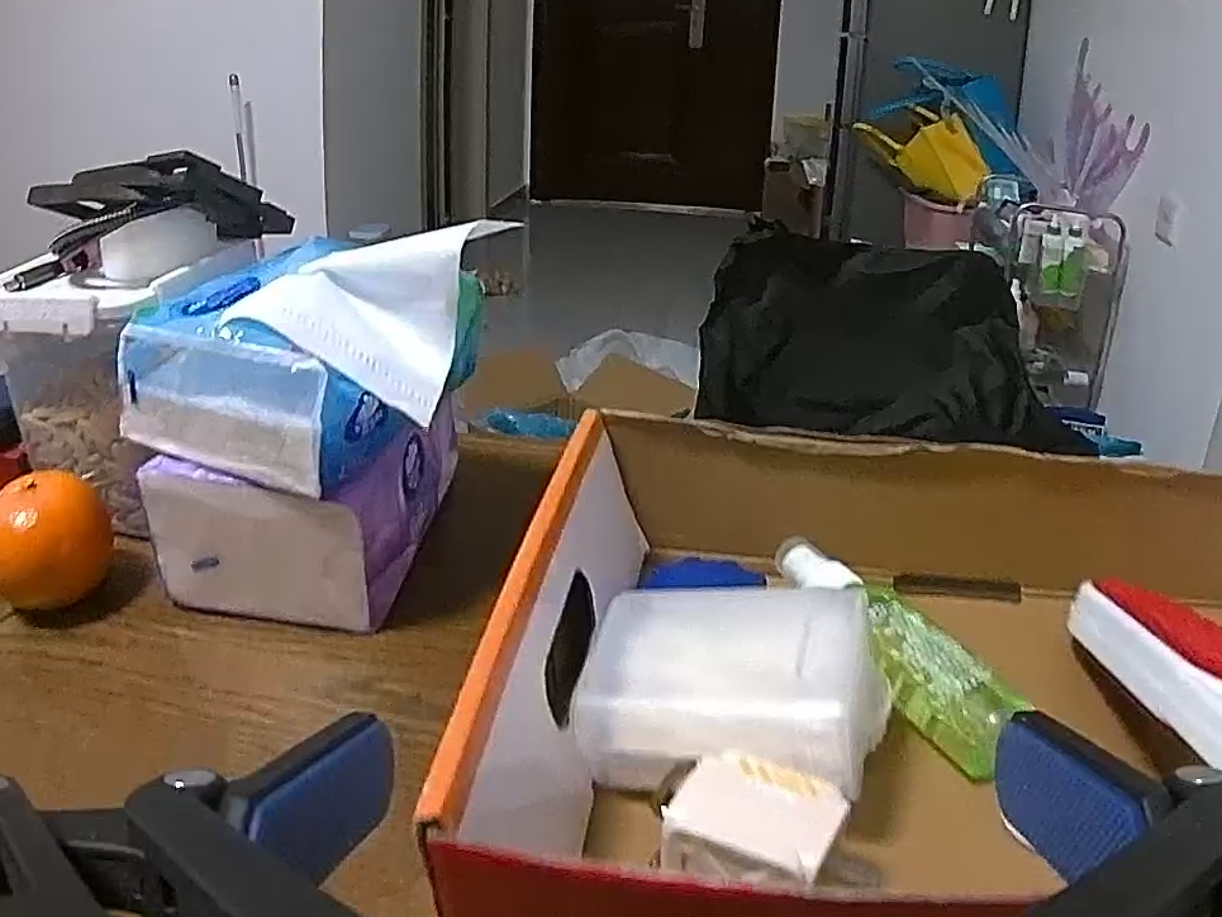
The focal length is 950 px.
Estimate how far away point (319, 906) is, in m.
0.070
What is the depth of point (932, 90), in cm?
237.2
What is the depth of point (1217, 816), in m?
0.084
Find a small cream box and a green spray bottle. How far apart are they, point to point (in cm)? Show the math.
Small cream box: pixel (757, 813), depth ≈ 23.1 cm
Green spray bottle: pixel (925, 657), depth ≈ 31.0 cm
Offset in the image plane ≈ 6.6 cm
Depth offset = 31.0 - 23.1 = 7.9 cm
Straight-line distance = √(offset in the image plane² + depth offset²) = √(6.6² + 7.9²) = 10.3 cm
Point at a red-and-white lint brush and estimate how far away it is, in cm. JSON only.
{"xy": [1183, 669], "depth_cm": 26.3}
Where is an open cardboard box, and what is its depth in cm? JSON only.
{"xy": [518, 619], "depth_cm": 25.2}
